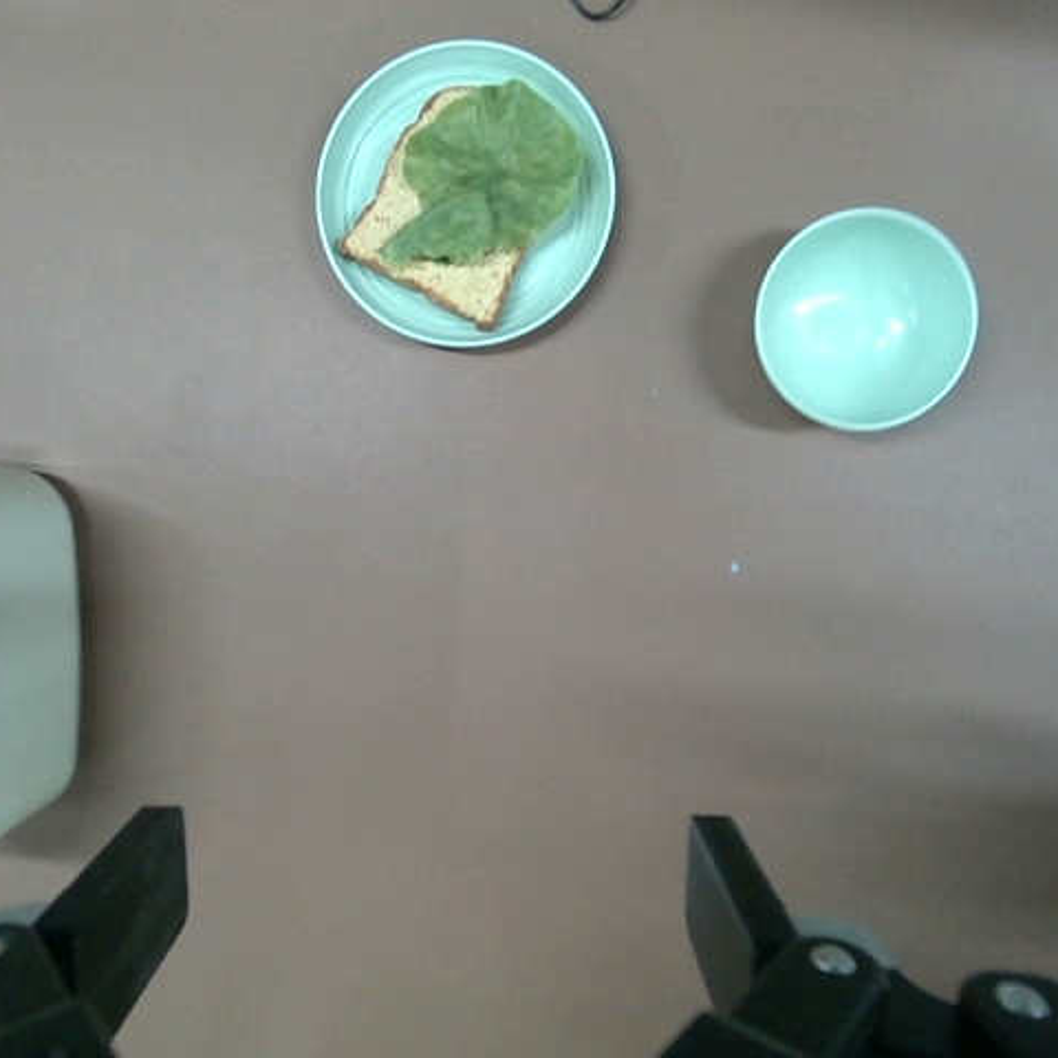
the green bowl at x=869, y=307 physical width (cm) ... 13.3
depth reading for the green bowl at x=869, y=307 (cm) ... 56.1
